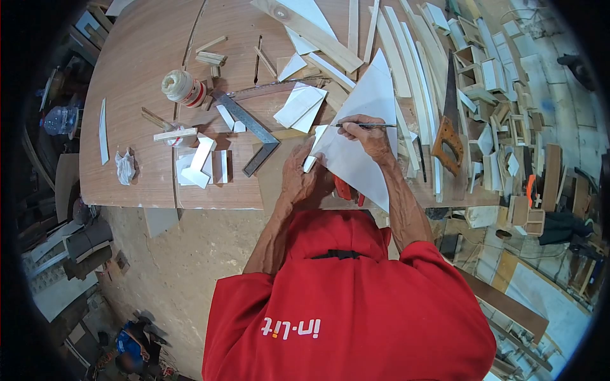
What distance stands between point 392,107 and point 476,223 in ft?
1.886

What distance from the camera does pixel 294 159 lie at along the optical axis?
1.296ft

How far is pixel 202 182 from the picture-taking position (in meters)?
0.430

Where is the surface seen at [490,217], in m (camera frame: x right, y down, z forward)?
(0.762, 0.088, 0.591)

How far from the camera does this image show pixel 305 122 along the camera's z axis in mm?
451

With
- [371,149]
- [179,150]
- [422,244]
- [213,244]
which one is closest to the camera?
[422,244]

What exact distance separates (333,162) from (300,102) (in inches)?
6.93

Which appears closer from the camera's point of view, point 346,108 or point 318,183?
point 346,108

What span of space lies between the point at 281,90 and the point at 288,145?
0.152 m

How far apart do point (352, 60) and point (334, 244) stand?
1.544ft

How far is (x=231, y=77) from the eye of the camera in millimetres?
432

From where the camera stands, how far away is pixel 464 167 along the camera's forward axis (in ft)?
1.596

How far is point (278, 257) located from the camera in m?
0.382

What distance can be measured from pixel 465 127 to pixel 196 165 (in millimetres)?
818

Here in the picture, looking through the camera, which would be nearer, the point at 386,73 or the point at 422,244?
the point at 422,244

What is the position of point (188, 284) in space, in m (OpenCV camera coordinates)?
(-1.138, 0.777, 1.347)

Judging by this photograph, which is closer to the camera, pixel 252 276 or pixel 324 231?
pixel 252 276

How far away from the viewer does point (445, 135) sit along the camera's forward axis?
45.8cm

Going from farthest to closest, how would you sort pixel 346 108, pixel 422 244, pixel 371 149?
pixel 346 108 > pixel 371 149 > pixel 422 244

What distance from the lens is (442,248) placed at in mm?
1496

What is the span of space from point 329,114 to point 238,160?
26.7 centimetres

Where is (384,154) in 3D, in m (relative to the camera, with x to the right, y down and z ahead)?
(0.140, -0.086, 0.373)

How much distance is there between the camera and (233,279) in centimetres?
33.9
